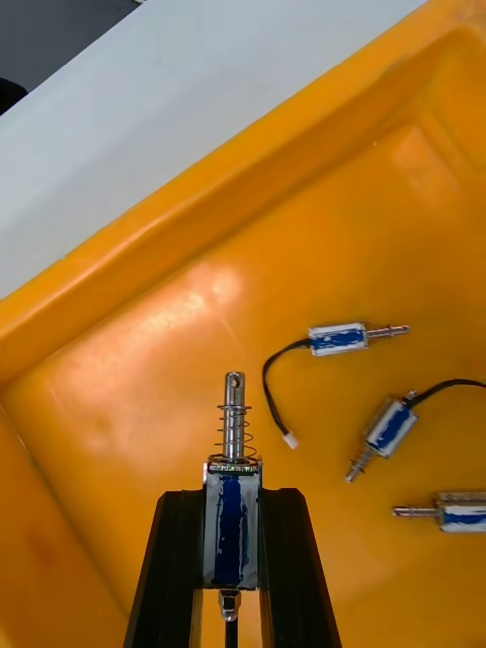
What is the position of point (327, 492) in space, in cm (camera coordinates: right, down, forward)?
(5.5, 10.3, 22.9)

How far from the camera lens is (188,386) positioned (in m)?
0.239

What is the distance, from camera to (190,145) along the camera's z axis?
0.238 m

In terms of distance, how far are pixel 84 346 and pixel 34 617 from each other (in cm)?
14.1

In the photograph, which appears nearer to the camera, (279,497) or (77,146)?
(279,497)

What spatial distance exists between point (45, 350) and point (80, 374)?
0.026m

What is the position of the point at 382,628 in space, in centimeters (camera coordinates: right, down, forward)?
(8.6, 18.1, 22.7)

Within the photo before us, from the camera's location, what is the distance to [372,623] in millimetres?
228

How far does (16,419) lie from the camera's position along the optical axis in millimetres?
255

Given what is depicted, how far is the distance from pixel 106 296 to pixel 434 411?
19.0cm

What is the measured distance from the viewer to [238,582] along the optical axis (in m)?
0.093

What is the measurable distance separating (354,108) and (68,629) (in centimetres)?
29.6

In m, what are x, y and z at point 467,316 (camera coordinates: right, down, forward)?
(0.128, 0.001, 0.216)

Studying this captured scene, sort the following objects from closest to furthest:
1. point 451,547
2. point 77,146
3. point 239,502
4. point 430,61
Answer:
point 239,502 < point 430,61 < point 451,547 < point 77,146

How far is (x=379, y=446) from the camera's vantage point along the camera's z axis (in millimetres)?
210

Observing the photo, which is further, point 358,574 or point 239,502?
point 358,574

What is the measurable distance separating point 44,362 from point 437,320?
9.33 inches

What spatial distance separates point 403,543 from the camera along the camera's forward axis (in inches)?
8.81

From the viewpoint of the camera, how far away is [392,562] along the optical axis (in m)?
0.225

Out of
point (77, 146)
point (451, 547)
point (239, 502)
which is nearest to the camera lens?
point (239, 502)

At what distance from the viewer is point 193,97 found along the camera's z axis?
0.238 metres
